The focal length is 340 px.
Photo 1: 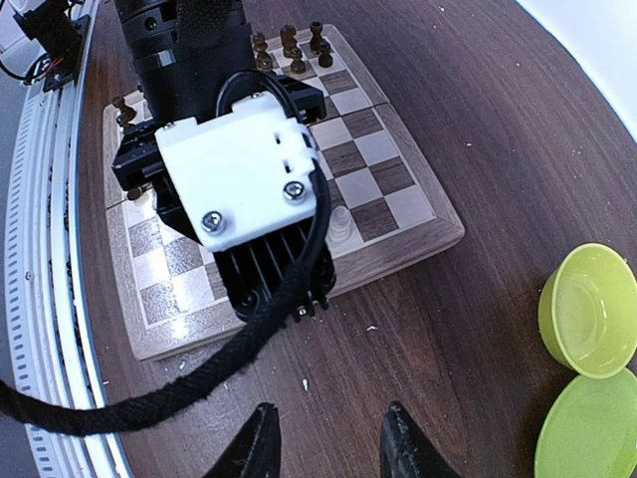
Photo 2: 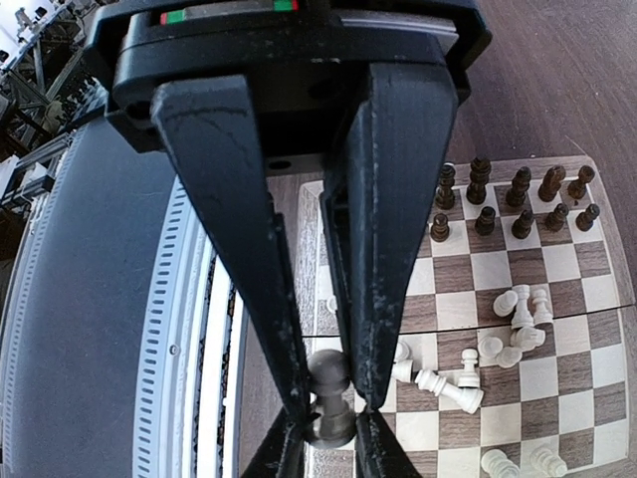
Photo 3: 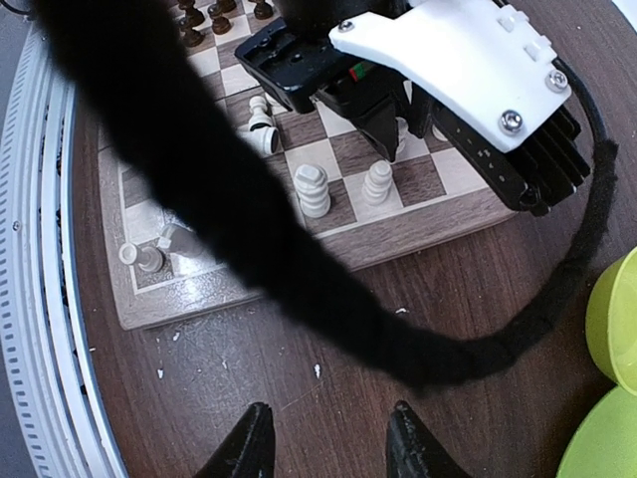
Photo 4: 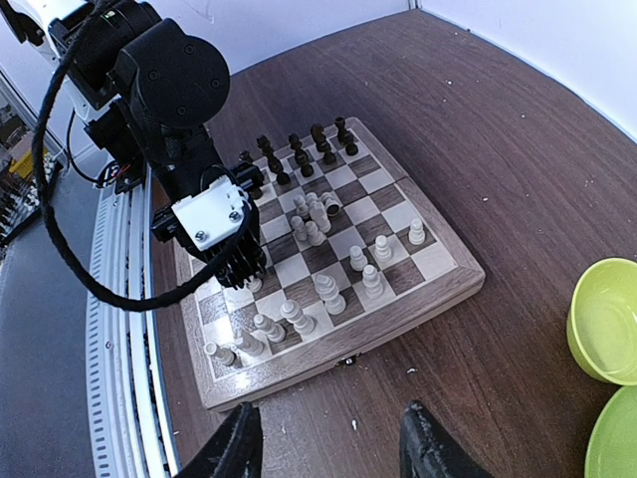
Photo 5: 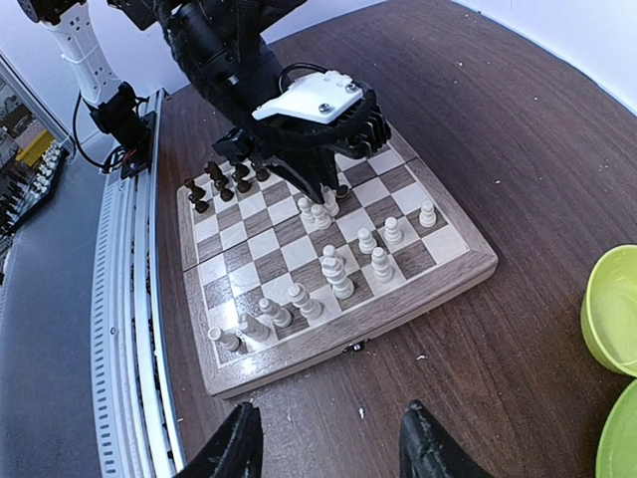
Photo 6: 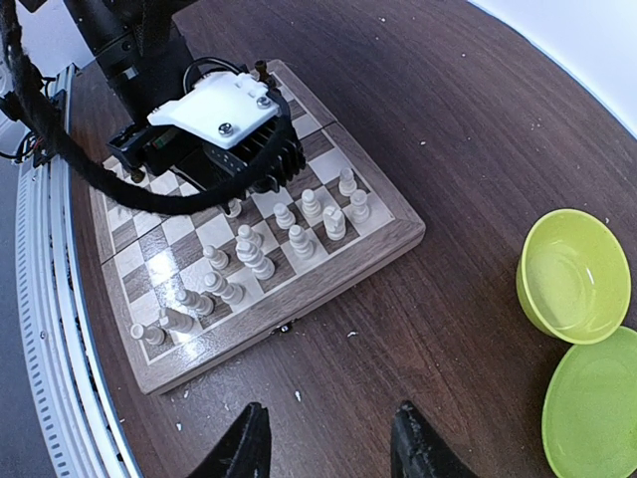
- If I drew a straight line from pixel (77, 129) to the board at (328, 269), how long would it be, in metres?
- 0.493 meters
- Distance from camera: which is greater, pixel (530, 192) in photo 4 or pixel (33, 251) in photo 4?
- pixel (33, 251) in photo 4
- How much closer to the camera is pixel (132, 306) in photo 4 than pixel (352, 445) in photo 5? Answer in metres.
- 0.095 meters
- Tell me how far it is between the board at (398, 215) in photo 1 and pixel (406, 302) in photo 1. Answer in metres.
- 0.070 meters
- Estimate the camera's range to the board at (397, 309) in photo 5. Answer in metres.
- 0.271 meters
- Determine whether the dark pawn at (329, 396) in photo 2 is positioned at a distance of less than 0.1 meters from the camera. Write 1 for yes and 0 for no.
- 1
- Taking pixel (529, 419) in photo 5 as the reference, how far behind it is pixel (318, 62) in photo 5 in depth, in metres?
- 0.355 meters
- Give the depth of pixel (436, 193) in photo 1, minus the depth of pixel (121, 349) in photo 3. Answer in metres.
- 0.049 meters
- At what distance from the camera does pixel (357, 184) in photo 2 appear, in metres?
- 0.068 meters
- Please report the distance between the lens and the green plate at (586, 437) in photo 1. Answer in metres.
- 0.212 meters
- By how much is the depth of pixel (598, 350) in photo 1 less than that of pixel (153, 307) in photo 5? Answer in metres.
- 0.150 meters
